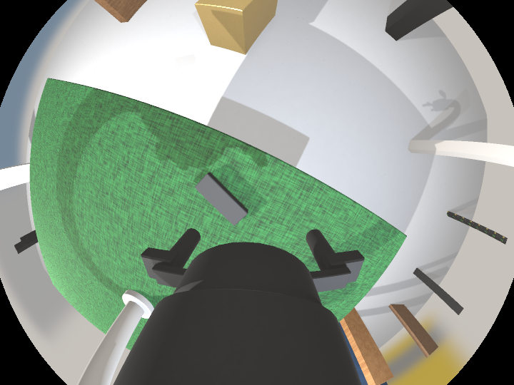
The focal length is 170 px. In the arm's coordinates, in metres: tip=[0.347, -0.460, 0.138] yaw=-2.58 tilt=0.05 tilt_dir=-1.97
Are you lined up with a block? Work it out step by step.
Block: pixel (221, 199)
Spot straight below the gripper: (252, 201)
Gap right in the picture ≈ -0.041 m
Gap up in the picture ≈ 0.008 m
Picture right, in the arm's axes = (cos(yaw), sin(yaw)) = (cos(-2.58), sin(-2.58)) = (-0.846, -0.533)
Picture up, in the arm's axes = (-sin(yaw), cos(yaw)) = (0.533, -0.846)
Move = gap right * picture right + gap up * picture up = -0.041 * (-0.846, -0.533) + 0.008 * (0.533, -0.846) = (0.039, 0.015) m
Target = tip + move = (0.347, -0.460) + (0.039, 0.015) = (0.386, -0.445) m
Distance to move = sqrt(0.039^2 + 0.015^2) = 0.042 m
Lined up (within 0.02 m)? 0.042 >= 0.02, so no
